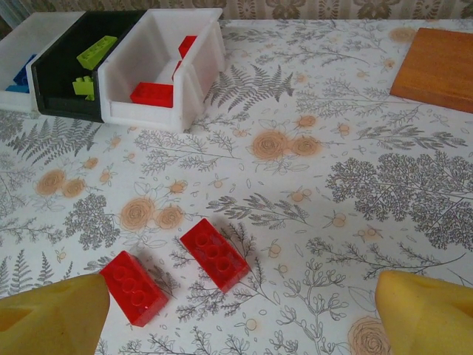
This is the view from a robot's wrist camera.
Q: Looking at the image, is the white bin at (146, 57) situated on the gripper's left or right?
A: Left.
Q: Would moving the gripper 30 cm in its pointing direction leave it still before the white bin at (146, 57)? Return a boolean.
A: True
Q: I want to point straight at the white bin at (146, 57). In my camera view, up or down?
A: Up.
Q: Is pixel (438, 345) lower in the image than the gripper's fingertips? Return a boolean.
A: True.
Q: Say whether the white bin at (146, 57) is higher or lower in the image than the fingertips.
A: Higher.
